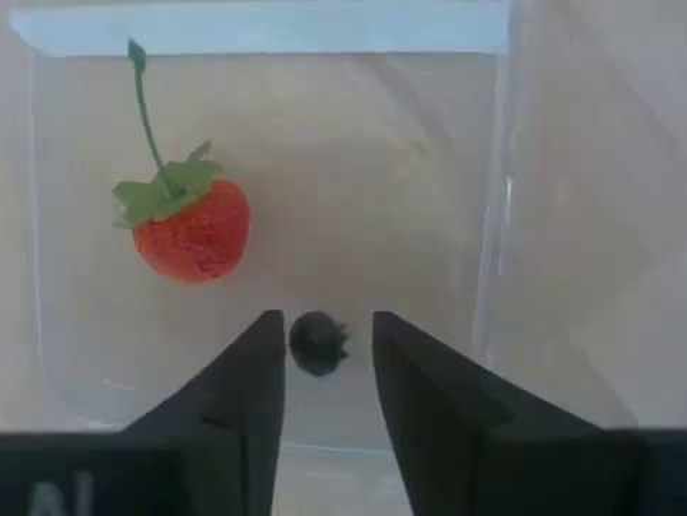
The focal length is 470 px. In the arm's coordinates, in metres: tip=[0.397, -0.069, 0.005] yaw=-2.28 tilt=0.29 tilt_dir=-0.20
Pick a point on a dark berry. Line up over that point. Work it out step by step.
Dark berry: at (318, 341)
Spot straight below the gripper: (341, 320)
Offset right in the image ≈ -0.006 m
Offset up in the image ≈ -0.005 m
Image right, in the arm's axes = (cos(yaw), sin(yaw)) = (cos(-2.28), sin(-2.28)) = (-0.651, -0.759)
Image up, in the arm's axes = (-sin(yaw), cos(yaw)) = (0.759, -0.651)
Move = offset right × image right + offset up × image up = -0.006 × (-0.651, -0.759) + (-0.005) × (0.759, -0.651) = (0.000, 0.008) m
Goal = tip + move = (0.397, -0.069) + (0.000, 0.008) = (0.397, -0.061) m
Distance to move = √(0.000² + 0.008²) = 0.008 m
Already lined up (within 0.02 m)? 0.008 < 0.02, so yes
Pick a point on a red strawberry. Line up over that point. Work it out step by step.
Red strawberry: at (192, 228)
Spot straight below the gripper: (341, 320)
Offset right in the image ≈ -0.034 m
Offset up in the image ≈ 0.025 m
Image right, in the arm's axes = (cos(yaw), sin(yaw)) = (cos(-2.28), sin(-2.28)) = (-0.651, -0.759)
Image up, in the arm's axes = (-sin(yaw), cos(yaw)) = (0.759, -0.651)
Move = offset right × image right + offset up × image up = -0.034 × (-0.651, -0.759) + 0.025 × (0.759, -0.651) = (0.041, 0.010) m
Goal = tip + move = (0.397, -0.069) + (0.041, 0.010) = (0.438, -0.059) m
Distance to move = √(0.041² + 0.010²) = 0.042 m
Already lined up (within 0.02 m)? 0.042 ≥ 0.02, so no
